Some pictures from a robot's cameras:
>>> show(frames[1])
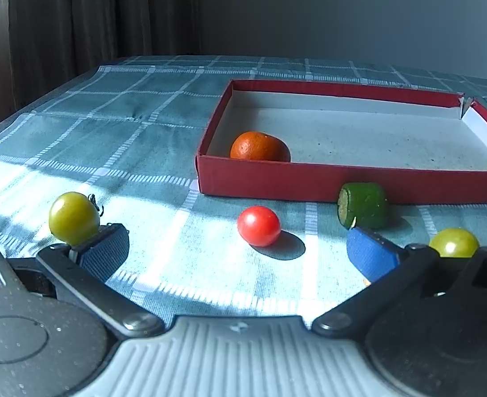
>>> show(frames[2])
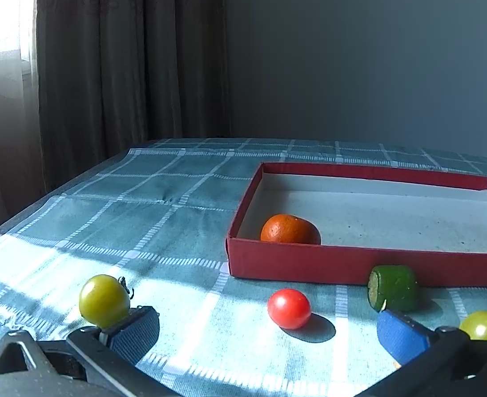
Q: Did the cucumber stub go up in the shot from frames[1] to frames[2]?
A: no
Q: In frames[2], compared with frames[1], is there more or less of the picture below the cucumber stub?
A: less
